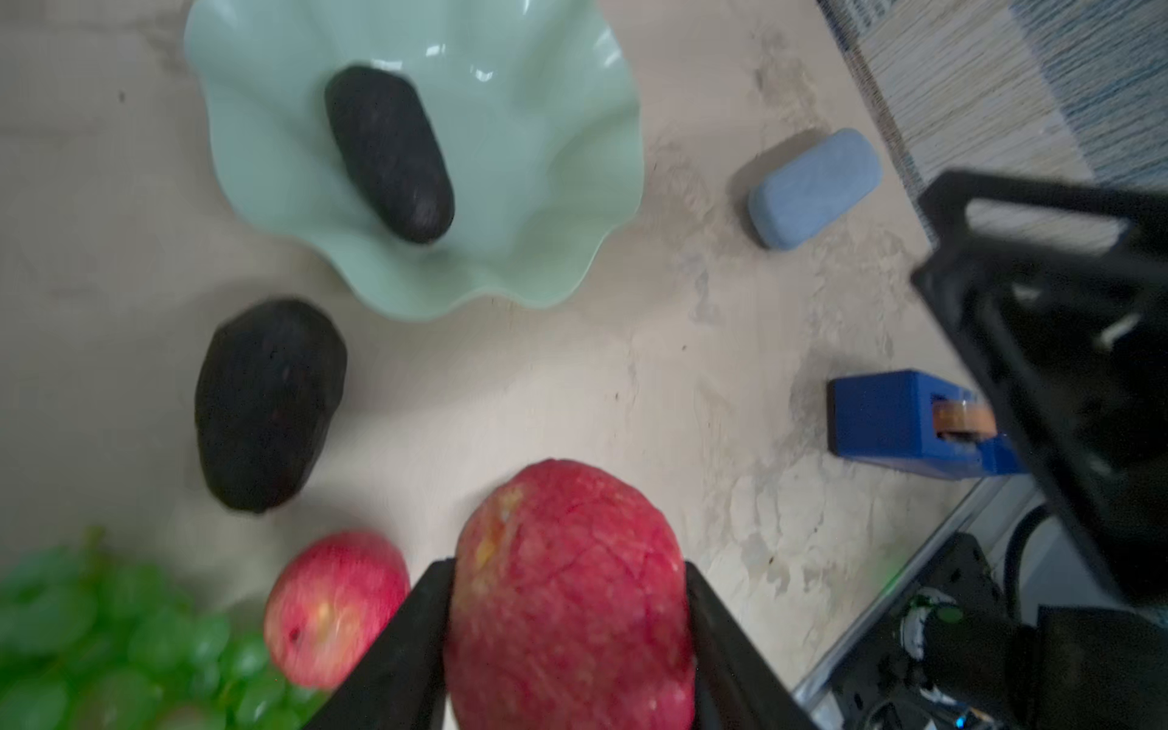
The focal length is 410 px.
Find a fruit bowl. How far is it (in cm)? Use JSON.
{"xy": [517, 69], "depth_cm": 27.8}
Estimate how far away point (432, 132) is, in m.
0.225
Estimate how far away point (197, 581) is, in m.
0.193
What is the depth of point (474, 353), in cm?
25.5
